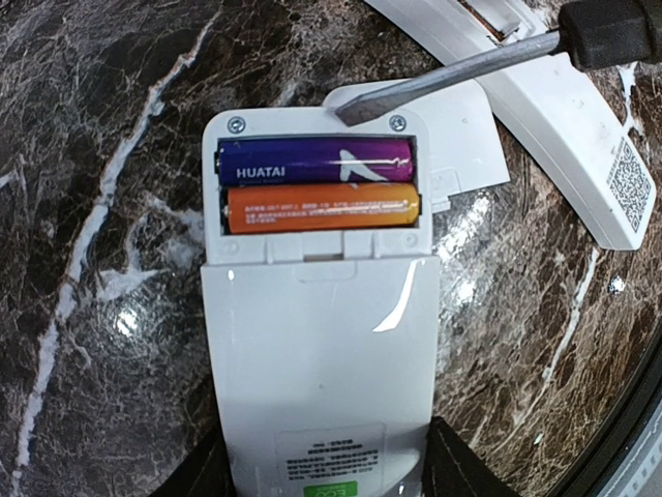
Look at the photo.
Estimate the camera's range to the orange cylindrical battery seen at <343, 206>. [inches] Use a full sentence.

The orange cylindrical battery seen at <343, 206> lies at roughly 3 in from the camera.

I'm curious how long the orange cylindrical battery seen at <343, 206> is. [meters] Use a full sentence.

In the real world, the longest dimension of the orange cylindrical battery seen at <343, 206> is about 0.04 m.

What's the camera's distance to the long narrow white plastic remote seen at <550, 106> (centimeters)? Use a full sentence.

The range from the camera to the long narrow white plastic remote seen at <550, 106> is 9 cm.

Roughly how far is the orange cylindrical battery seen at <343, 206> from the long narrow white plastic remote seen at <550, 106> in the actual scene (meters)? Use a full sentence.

The Euclidean distance from the orange cylindrical battery seen at <343, 206> to the long narrow white plastic remote seen at <550, 106> measures 0.08 m.

